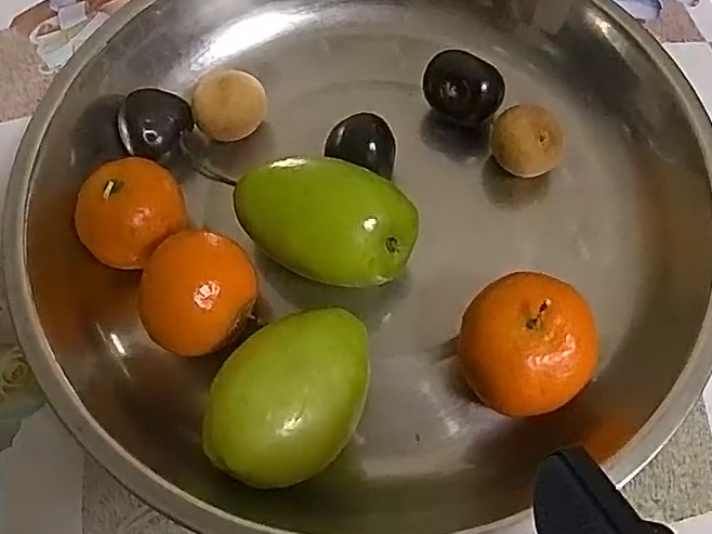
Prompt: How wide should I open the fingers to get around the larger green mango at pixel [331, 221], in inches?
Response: 1.4in.

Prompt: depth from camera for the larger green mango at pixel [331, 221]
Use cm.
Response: 18.6cm.

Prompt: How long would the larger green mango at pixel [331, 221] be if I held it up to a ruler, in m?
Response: 0.056m.

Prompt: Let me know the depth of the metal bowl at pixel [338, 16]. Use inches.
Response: 10.2in.

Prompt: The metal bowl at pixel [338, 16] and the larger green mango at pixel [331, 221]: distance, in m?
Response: 0.115m.

